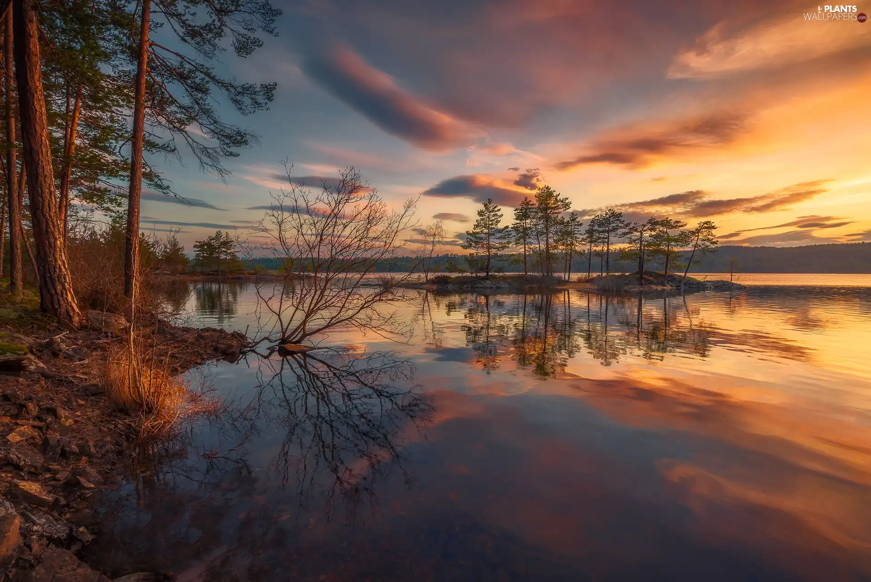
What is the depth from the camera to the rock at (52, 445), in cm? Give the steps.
Opposite edges: (52, 431), (52, 460)
Physical size parallel to the image plane ≈ 39.0 cm
Size in the image = 460 − 431 = 29 px
Focal length ≈ 360 px
Depth = focal length × physical size / size in the image = 360 × 39.0 / 29 = 484.1 cm
